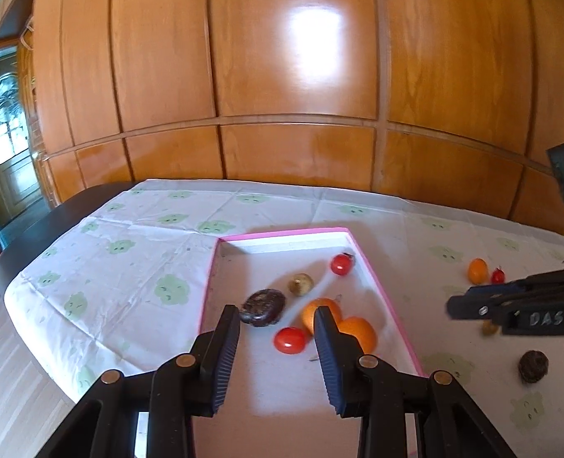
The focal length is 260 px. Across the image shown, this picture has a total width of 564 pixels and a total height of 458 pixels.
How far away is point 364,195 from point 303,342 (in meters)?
0.395

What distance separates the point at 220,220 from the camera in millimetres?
456

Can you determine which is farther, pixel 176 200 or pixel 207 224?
pixel 176 200

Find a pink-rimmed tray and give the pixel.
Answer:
(377, 275)

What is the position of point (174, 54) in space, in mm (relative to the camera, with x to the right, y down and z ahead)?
(-276, -463, 510)

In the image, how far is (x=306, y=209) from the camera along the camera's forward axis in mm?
483

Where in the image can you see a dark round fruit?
[533,366]

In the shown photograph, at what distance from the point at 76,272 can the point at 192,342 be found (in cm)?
29.1

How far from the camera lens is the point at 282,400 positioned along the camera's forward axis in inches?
7.15

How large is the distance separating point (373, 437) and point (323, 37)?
0.588 m

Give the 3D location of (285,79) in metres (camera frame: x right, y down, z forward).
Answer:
(0.009, -0.328, 0.490)

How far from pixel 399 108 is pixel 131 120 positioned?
74.7cm

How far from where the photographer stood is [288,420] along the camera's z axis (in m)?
0.166

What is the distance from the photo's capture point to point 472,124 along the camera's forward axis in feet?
1.323

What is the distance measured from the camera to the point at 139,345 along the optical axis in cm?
22.8

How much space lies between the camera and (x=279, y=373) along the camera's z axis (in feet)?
0.675

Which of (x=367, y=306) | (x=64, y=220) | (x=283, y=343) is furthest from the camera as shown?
(x=64, y=220)

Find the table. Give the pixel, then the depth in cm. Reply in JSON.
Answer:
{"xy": [70, 209], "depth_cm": 60.3}

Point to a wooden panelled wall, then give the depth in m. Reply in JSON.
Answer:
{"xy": [298, 80], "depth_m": 0.484}

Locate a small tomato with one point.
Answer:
(497,275)

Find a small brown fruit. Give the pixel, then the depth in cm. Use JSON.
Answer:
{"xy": [301, 283], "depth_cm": 27.8}

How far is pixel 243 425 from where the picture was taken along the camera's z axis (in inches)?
6.33

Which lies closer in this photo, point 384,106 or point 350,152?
point 384,106
